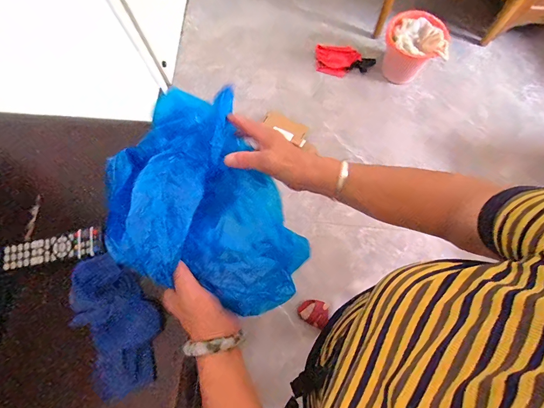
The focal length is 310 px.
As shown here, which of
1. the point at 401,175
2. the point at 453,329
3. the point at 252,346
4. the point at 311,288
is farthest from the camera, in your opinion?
the point at 311,288

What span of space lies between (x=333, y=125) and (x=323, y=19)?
683mm

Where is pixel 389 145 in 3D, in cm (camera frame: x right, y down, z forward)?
(63.6, -31.8, 166.6)

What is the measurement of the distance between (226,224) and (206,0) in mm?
2157

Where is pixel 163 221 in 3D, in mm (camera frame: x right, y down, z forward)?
(-126, 21, 364)

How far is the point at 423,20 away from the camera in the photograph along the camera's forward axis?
4.510 ft

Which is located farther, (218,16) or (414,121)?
(218,16)

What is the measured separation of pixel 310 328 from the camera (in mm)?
1348

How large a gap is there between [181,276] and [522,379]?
302mm

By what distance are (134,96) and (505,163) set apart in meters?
1.759

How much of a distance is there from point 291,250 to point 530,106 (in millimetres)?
1730

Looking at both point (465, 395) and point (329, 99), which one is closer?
point (465, 395)

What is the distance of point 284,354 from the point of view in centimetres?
125.9

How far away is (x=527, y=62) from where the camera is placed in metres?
1.532

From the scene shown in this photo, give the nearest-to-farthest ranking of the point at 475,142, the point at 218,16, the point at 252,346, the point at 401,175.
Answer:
the point at 401,175 → the point at 252,346 → the point at 475,142 → the point at 218,16

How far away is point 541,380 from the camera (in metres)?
0.181

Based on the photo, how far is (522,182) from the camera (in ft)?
4.834

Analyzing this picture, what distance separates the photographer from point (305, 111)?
6.295ft

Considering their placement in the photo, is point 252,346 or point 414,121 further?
point 414,121

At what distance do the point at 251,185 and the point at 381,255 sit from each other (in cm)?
112.3

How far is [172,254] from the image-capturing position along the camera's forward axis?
0.346m

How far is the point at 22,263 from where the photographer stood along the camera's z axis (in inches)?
20.93

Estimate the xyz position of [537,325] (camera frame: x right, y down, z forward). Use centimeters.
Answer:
(17.4, 8.0, 20.3)
